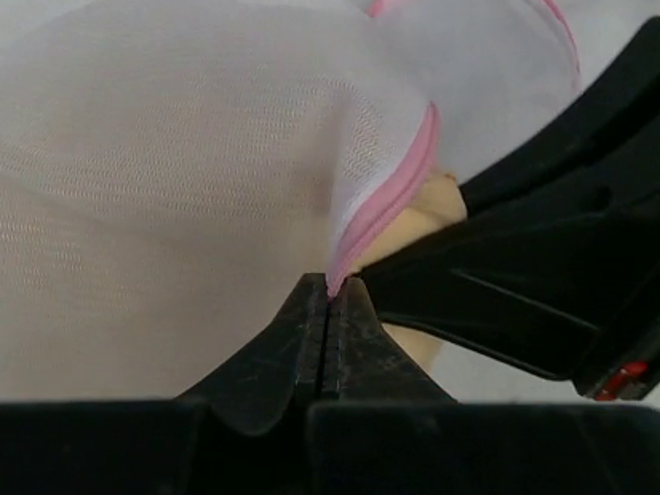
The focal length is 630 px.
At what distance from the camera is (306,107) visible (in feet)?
0.72

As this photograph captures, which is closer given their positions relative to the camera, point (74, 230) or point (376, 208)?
point (376, 208)

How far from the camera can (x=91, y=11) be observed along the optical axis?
0.23m

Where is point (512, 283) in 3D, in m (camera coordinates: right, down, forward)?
(0.052, 0.010, 0.175)

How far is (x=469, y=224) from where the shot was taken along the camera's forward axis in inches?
6.78

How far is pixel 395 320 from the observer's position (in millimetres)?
186

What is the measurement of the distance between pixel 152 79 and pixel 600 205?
165 millimetres

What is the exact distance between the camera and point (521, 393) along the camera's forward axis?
1.196 ft

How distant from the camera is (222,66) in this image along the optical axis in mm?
236

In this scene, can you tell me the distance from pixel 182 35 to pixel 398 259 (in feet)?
0.44

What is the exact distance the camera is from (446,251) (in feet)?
0.56

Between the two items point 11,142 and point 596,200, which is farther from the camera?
point 11,142

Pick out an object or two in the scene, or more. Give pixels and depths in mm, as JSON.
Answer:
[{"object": "red light", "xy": [617, 379], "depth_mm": 179}, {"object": "bra", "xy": [194, 130], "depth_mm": 229}, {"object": "laundry bag", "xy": [147, 194], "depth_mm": 229}]

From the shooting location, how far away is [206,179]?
228mm

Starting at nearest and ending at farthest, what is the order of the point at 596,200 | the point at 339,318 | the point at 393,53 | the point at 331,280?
the point at 339,318 → the point at 331,280 → the point at 596,200 → the point at 393,53

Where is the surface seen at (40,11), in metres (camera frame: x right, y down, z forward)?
(-0.105, -0.086, 0.227)

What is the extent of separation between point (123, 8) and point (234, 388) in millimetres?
202

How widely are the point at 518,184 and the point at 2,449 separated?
0.16 m
